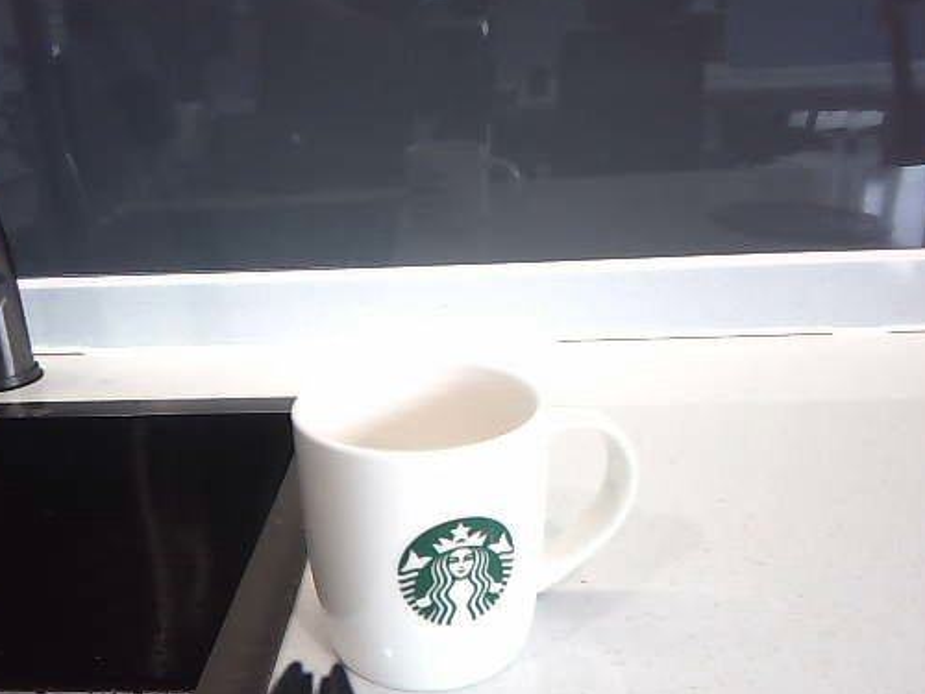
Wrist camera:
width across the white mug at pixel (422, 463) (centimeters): 12.0
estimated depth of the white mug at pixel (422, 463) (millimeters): 247
